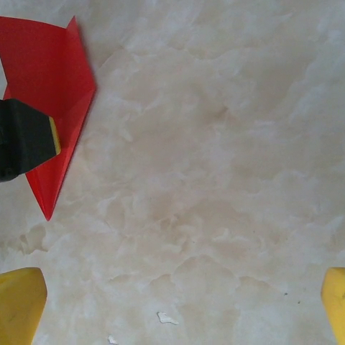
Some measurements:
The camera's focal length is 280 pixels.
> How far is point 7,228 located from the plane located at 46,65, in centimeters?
18cm
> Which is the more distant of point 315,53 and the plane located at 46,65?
The plane located at 46,65 is deeper.
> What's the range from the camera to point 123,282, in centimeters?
The camera is 22cm from point 123,282.
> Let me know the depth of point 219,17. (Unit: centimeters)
About 22cm from the camera.
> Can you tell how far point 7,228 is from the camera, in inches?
12in or so.
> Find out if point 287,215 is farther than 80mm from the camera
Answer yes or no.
Yes.
